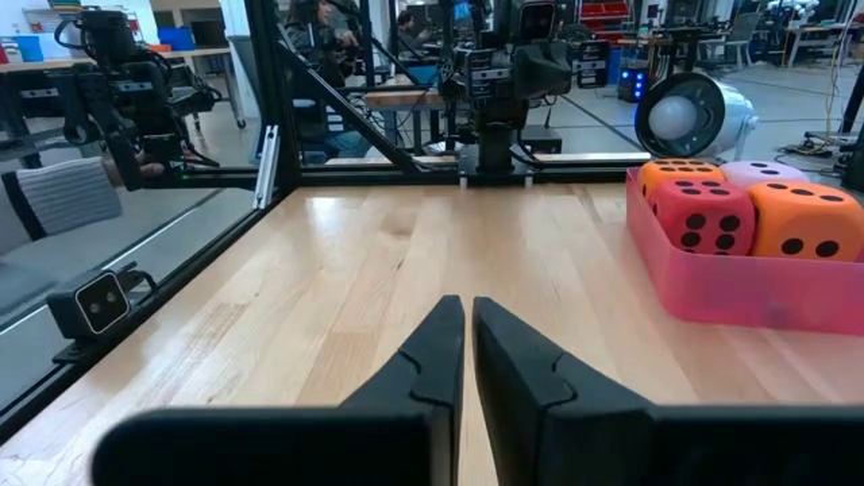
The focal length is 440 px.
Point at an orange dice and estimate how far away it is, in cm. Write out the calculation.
Location: (667, 169)
Endpoints: (637, 181), (714, 164)
Size in pixels = √((714 - 637)² + (181 - 164)²) = 79 px
Physical size ≈ 8.5 cm
Depth = focal length · physical size / size in pixels = 440 · 8.5 / 79 = 47.3 cm
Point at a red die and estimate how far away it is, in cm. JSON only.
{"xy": [704, 209], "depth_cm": 40.4}
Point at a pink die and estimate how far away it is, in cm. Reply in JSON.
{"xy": [745, 173], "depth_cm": 46.7}
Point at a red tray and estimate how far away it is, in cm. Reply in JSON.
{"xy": [748, 290], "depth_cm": 34.9}
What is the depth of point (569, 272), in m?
0.458
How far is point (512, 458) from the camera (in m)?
0.076
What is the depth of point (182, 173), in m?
0.816
